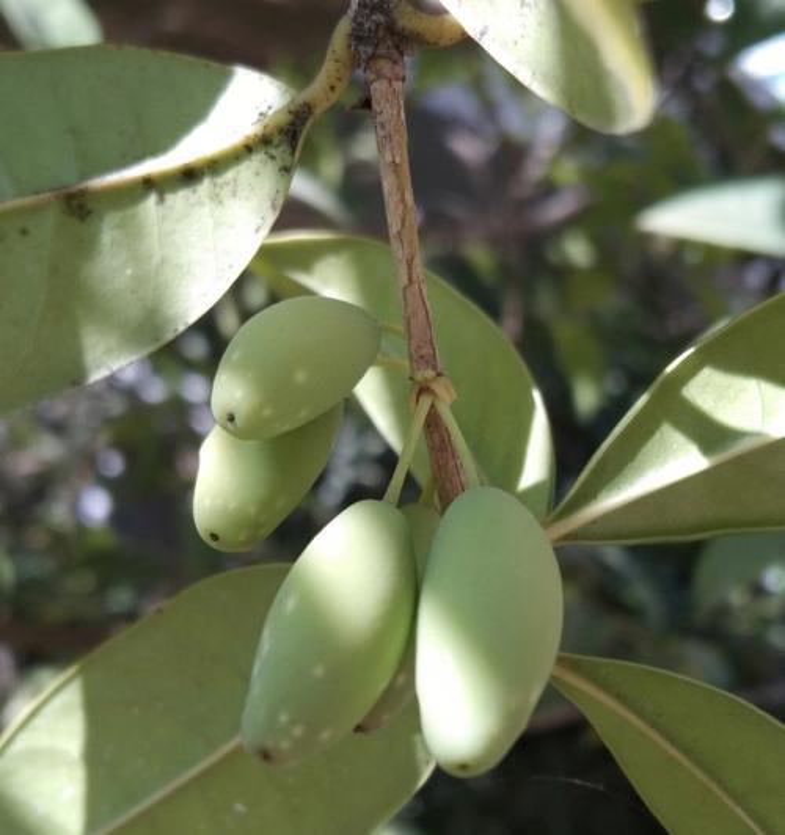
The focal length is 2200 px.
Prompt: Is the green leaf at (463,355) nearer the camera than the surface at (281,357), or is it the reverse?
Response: It looks like the surface at (281,357) is nearer.

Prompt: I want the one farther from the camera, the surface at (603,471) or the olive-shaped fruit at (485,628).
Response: The surface at (603,471).

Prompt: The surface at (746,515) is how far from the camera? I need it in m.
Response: It's roughly 0.188 meters from the lens.

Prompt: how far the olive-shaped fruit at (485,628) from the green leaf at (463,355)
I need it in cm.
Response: Just about 5.8 centimeters.

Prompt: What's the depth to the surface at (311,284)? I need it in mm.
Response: It's roughly 210 millimeters from the lens.

